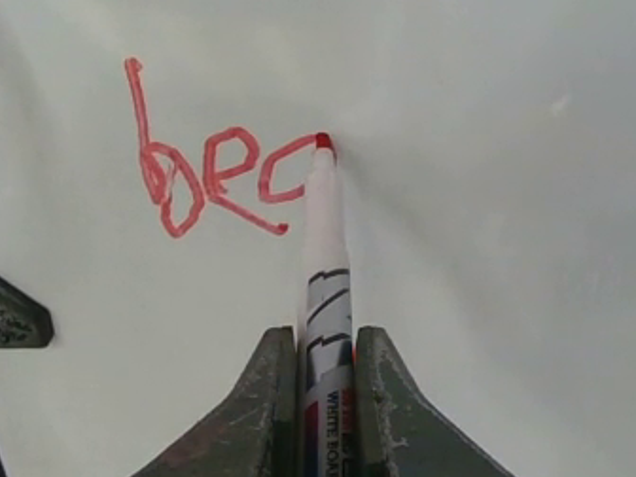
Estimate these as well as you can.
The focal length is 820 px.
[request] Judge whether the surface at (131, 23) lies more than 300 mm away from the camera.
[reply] no
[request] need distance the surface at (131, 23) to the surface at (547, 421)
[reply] 144 mm
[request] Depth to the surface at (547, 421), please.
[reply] 216 mm
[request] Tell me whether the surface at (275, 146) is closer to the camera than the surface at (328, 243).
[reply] no
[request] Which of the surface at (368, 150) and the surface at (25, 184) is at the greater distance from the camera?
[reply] the surface at (25, 184)
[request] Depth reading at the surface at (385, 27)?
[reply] 162 mm
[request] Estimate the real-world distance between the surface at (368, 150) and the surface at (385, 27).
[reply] 29 mm
